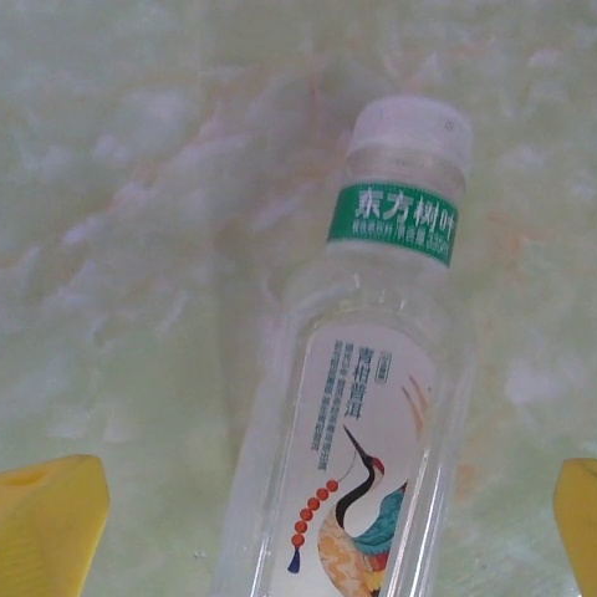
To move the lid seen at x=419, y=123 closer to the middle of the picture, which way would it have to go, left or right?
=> left
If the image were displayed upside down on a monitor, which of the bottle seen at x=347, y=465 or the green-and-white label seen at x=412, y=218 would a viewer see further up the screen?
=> the bottle
